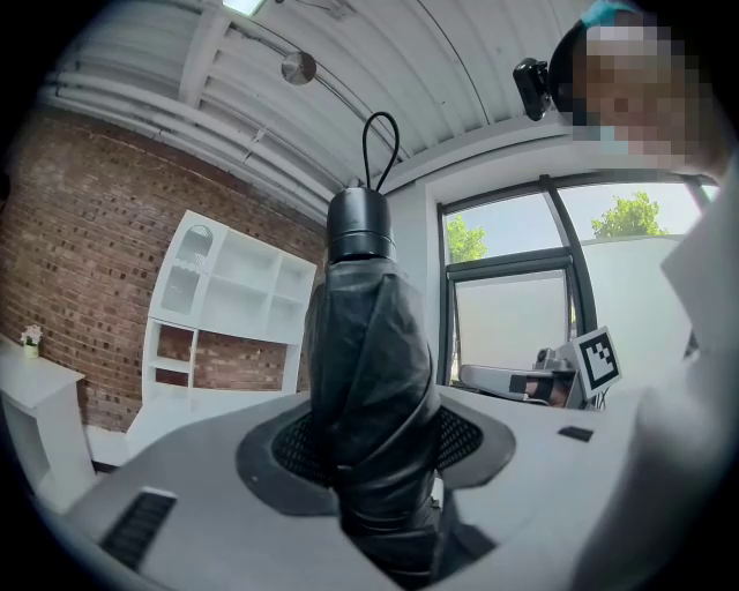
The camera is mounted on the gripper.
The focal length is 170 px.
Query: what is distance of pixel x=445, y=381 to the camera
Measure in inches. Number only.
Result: 39.9
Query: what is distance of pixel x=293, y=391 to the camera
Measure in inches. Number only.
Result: 43.7
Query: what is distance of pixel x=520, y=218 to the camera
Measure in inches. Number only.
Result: 39.7
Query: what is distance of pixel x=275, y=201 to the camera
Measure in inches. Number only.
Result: 55.4
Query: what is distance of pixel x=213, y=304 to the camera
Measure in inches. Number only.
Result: 37.2
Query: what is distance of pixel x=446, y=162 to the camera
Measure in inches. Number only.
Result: 42.8
